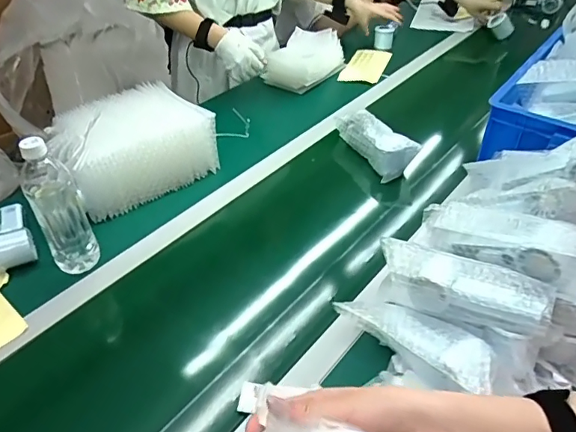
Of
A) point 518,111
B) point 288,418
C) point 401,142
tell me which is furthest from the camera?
point 401,142

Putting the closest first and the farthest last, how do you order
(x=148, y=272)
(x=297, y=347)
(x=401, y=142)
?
(x=297, y=347) → (x=401, y=142) → (x=148, y=272)

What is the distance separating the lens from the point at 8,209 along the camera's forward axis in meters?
0.830

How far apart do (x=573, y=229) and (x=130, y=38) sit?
1.542m

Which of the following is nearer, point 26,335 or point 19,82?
point 26,335

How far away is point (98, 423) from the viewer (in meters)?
1.035

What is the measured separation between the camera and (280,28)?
64.99 inches

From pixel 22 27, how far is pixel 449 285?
58.77 inches

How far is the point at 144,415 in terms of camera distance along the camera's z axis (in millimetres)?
1083

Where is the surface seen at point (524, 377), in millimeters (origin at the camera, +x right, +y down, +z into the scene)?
(266, 182, 543)

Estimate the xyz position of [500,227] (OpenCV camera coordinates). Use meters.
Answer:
(0.260, 0.014, 0.591)

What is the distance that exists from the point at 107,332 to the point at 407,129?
4.307ft

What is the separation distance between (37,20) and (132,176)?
3.180 feet

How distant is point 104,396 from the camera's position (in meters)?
1.037

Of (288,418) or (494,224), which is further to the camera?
(494,224)

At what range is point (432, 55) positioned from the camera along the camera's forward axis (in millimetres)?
1380

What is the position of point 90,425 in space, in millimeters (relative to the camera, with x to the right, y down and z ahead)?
(-420, 445, 1023)

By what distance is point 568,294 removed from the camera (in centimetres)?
54.0

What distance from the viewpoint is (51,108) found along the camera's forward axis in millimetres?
1785

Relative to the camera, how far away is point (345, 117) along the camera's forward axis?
101.1 centimetres

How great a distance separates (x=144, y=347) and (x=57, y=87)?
116.5cm

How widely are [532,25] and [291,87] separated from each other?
0.903m

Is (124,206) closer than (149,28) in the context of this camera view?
Yes
